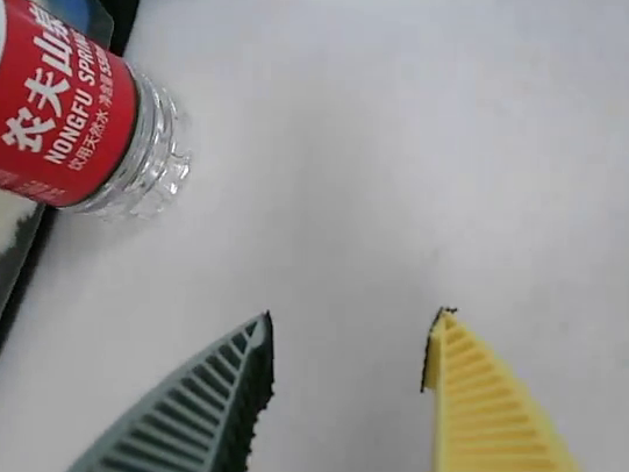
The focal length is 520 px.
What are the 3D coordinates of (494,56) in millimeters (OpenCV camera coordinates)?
(57, -56, 168)

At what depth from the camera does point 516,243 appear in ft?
0.492

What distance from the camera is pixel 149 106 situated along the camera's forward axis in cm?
20.9

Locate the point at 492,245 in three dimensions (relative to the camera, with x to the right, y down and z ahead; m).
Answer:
(0.052, 0.003, 0.153)

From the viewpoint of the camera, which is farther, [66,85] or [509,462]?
[66,85]

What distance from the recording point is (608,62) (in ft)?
0.491

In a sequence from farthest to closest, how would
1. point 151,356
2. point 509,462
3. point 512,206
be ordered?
point 151,356 > point 512,206 > point 509,462

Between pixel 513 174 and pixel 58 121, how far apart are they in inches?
5.65

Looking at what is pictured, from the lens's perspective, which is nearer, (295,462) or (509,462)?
(509,462)

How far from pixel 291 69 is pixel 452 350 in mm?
139

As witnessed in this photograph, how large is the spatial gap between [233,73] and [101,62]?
0.057m

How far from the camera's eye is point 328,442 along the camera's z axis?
16.6cm

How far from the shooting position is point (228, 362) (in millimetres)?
110

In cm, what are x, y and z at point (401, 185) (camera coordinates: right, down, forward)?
(2.9, -1.7, 17.3)

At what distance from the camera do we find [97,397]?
0.224m

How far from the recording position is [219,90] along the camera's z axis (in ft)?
0.751

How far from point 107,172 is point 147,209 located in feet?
0.106

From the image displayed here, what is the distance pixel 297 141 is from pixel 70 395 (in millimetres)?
152

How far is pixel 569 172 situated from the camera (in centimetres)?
14.7

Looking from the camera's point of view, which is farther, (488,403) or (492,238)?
(492,238)

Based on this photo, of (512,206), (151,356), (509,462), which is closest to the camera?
(509,462)

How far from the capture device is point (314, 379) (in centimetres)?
17.3
